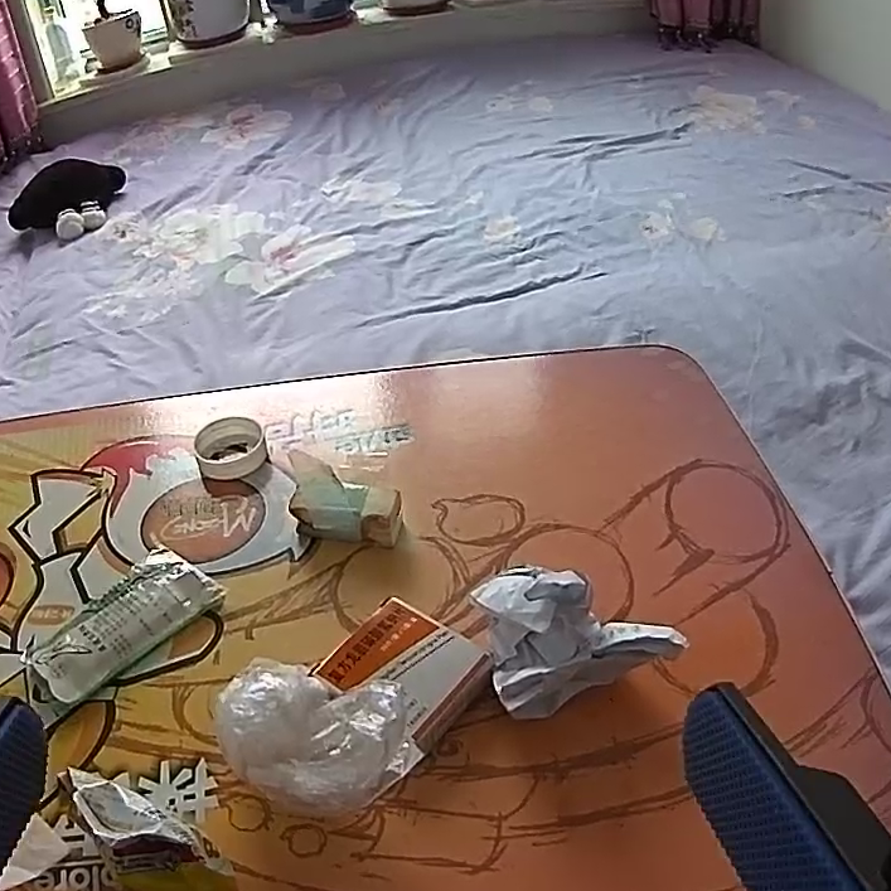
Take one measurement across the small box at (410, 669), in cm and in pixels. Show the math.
Real size ~ 5.1 cm
Endpoints: (357, 630), (463, 709)
Apparent size = sqrt((463 - 357)**2 + (709 - 630)**2) = 132 px
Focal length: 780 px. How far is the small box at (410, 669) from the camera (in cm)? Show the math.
Depth = focal length * real size / apparent size = 780 * 5.1 / 132 = 30.1 cm
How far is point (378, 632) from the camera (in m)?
0.295
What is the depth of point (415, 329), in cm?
91.5
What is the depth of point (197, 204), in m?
1.282
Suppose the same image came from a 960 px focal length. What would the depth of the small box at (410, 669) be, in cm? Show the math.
Depth = focal length * real size / apparent size = 960 * 5.1 / 132 = 37.1 cm
